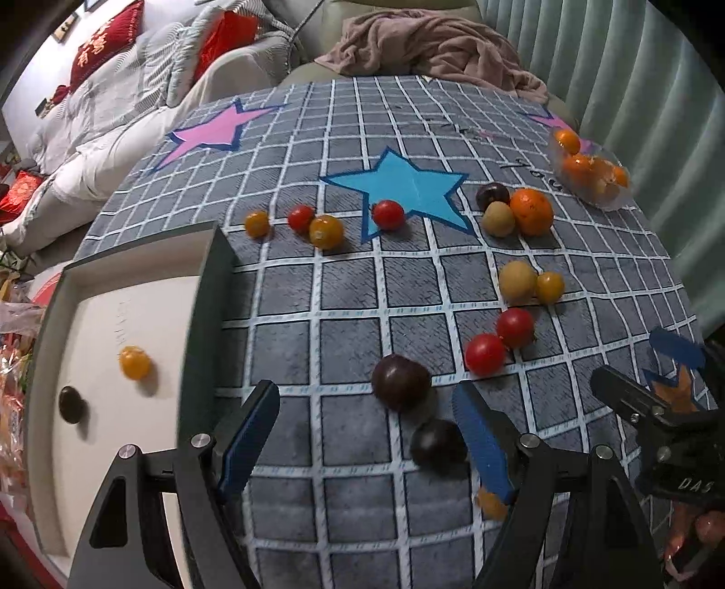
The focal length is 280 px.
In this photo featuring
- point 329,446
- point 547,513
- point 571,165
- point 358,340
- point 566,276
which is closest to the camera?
point 547,513

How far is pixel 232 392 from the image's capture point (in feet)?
0.453

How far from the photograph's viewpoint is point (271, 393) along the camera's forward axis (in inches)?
4.02

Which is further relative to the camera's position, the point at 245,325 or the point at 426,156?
the point at 426,156

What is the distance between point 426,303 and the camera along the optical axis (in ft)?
0.543

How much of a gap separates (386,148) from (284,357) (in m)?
0.226

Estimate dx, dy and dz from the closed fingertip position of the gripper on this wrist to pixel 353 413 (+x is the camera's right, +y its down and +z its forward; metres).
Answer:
(-0.006, 0.018, 0.004)

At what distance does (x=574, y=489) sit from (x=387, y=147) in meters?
0.302

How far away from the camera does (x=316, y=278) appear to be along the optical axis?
17.4 centimetres

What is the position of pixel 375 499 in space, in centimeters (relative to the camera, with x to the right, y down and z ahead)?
(0.5, 9.2, 11.3)

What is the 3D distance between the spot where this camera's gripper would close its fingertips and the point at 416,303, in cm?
6.0

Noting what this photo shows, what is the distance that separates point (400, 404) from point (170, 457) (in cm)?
9.9

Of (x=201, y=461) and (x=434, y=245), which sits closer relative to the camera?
(x=201, y=461)

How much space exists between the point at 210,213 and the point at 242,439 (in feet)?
0.691

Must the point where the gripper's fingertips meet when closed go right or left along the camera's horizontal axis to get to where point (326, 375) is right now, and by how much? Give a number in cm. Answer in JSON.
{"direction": "left", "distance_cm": 2.0}

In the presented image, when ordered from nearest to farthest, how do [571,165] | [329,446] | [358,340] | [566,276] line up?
[329,446]
[358,340]
[566,276]
[571,165]

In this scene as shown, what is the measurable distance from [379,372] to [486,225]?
0.137m

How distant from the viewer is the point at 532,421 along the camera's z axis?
0.128m

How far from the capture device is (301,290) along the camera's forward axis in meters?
0.170

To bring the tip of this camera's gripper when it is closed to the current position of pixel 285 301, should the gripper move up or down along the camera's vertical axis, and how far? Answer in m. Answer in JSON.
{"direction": "up", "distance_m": 0.040}

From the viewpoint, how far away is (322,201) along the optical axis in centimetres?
20.9

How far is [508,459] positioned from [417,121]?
360 mm

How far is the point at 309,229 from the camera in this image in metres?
0.178

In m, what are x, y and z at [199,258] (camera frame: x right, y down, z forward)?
(-0.119, -0.037, 0.173)

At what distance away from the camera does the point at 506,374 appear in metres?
0.143

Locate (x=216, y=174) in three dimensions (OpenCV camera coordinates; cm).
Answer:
(-15.9, -14.4, 24.3)

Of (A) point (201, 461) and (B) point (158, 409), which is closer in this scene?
(A) point (201, 461)
